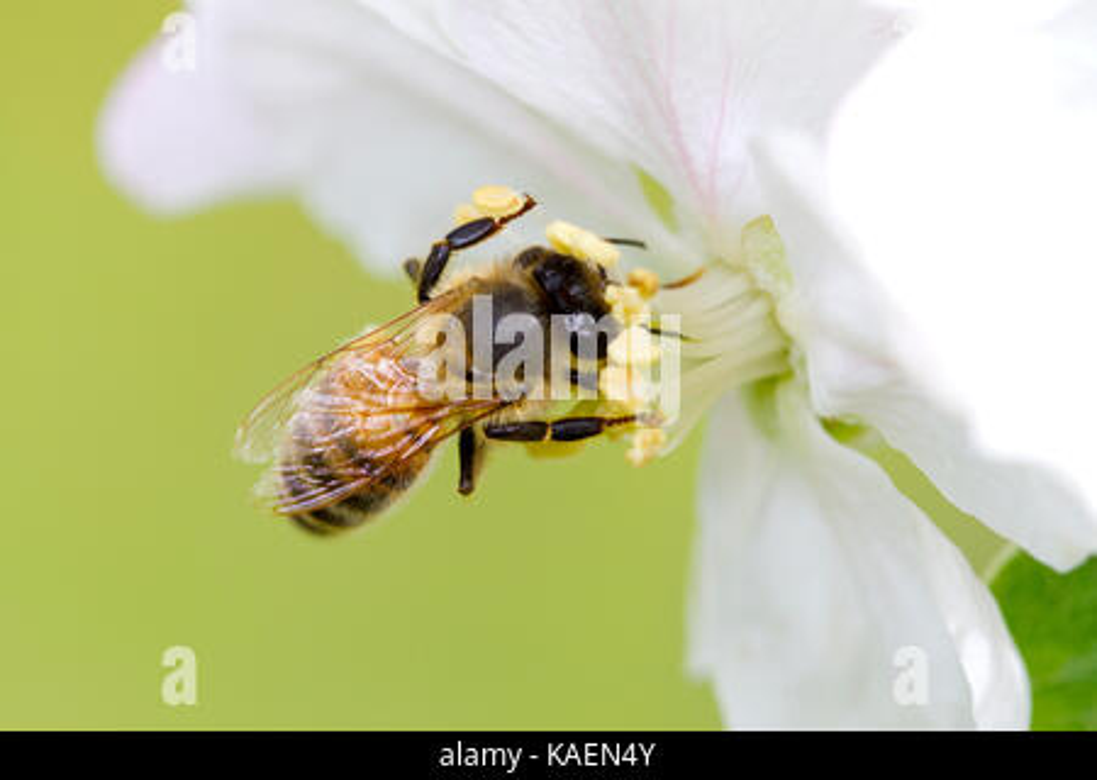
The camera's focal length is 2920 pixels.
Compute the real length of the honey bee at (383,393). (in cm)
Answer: 1.4 cm
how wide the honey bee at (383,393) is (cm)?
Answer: 0.5 cm
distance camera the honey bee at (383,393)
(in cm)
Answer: 8.8 cm
